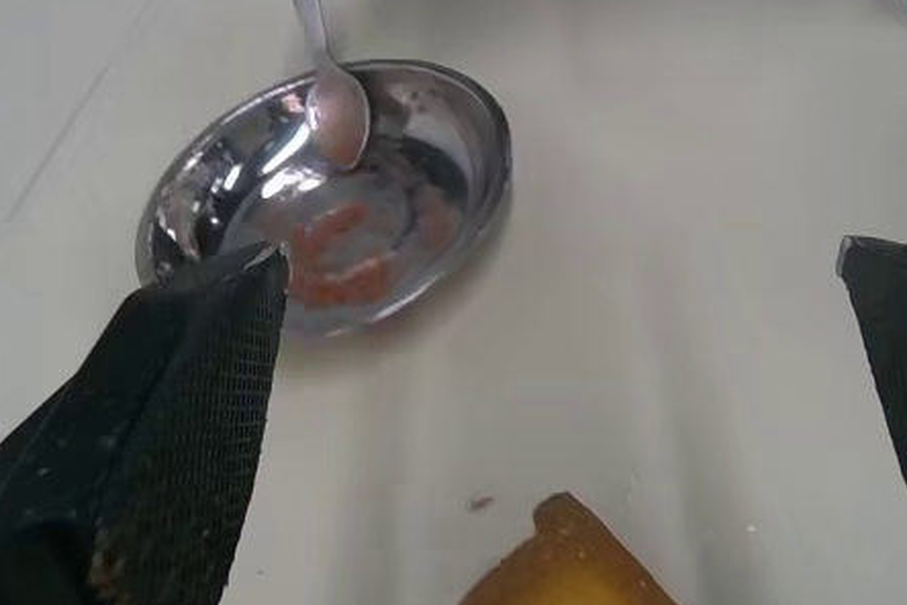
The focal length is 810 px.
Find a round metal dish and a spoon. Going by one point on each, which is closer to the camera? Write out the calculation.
Round metal dish: at (370, 236), depth ≈ 29.6 cm
Spoon: at (340, 117), depth ≈ 33.3 cm
Depths: 29.6 < 33.3
Closer to the camera: round metal dish
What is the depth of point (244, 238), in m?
0.310
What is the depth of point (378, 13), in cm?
41.3
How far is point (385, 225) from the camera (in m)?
0.298
